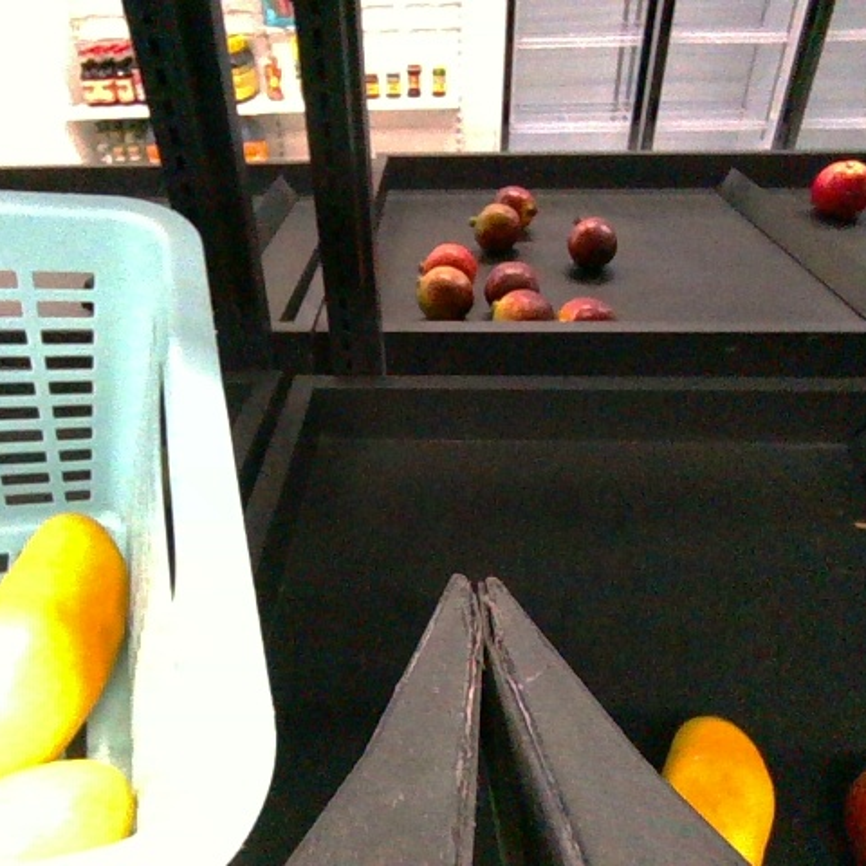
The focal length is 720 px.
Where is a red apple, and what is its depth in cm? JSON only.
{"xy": [843, 186], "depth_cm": 118.2}
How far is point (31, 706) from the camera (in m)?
0.291
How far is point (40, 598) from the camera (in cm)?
31.3
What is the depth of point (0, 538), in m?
0.394
